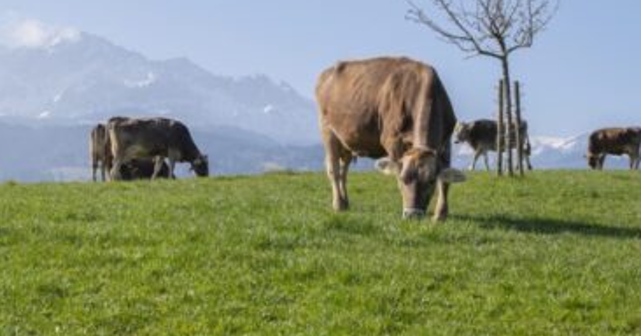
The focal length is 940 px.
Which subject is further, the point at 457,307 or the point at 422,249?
the point at 422,249

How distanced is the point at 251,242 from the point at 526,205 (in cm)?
1115

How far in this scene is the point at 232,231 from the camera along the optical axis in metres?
16.5

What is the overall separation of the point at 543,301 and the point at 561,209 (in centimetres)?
1178

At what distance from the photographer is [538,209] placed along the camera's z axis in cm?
2400

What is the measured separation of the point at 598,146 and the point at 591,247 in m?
49.7

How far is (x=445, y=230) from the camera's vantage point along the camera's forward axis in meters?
17.7

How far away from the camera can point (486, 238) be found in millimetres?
17514

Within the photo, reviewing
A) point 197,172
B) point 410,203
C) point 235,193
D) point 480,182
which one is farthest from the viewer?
point 197,172

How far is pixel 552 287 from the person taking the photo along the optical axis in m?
13.7

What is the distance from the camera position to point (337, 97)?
22514 millimetres

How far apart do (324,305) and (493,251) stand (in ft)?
16.5

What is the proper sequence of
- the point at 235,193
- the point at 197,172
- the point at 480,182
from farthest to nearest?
1. the point at 197,172
2. the point at 480,182
3. the point at 235,193

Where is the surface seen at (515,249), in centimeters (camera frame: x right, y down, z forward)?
(326, 136, 1640)

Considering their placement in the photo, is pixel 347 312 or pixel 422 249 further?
pixel 422 249

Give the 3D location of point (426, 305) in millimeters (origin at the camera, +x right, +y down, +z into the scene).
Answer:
(1360, 1783, 12591)

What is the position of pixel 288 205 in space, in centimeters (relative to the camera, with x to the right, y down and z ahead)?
(-76, 86, 2173)

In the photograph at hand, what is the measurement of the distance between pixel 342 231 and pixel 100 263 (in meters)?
5.18

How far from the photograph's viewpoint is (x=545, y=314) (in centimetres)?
1252

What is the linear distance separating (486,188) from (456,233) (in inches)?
496

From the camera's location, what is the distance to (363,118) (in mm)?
21667

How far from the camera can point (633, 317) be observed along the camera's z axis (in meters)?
12.6

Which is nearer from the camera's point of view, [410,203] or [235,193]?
[410,203]
